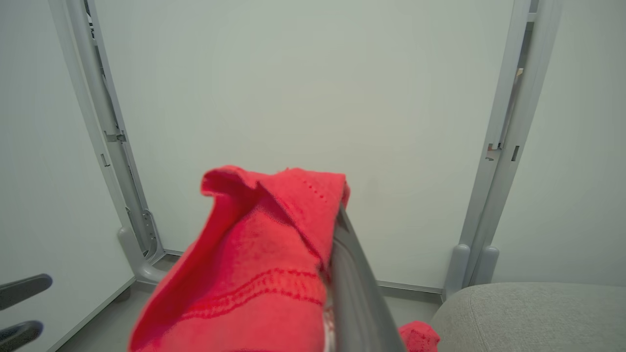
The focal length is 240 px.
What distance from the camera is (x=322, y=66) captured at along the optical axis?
54.3 centimetres

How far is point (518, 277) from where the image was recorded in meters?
0.641

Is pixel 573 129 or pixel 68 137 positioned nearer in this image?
pixel 573 129

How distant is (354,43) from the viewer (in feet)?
1.674

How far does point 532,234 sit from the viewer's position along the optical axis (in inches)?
23.13

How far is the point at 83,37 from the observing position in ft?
1.846

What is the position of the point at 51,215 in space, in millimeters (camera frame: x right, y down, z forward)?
(-623, 51, 528)

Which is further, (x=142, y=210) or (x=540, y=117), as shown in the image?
(x=142, y=210)

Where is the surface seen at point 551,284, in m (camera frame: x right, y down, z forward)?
(0.375, 0.144, 0.358)

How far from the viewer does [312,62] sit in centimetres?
54.3

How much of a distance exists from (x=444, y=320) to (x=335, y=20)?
60.9 cm

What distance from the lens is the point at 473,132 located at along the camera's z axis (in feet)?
1.748

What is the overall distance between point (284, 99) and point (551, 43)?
56.2 centimetres

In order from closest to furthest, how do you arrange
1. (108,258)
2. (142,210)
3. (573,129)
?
(573,129), (108,258), (142,210)

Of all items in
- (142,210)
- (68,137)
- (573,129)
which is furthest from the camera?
(142,210)

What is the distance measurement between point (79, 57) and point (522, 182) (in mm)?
1128

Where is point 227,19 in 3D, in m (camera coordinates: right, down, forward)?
(-0.201, -0.402, 0.535)

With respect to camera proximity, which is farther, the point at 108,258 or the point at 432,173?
the point at 108,258

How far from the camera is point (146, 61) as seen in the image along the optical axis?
61.7cm

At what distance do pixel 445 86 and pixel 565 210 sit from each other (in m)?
0.425

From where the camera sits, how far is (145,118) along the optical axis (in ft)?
2.285

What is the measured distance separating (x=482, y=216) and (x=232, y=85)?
725 mm

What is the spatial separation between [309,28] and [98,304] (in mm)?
930
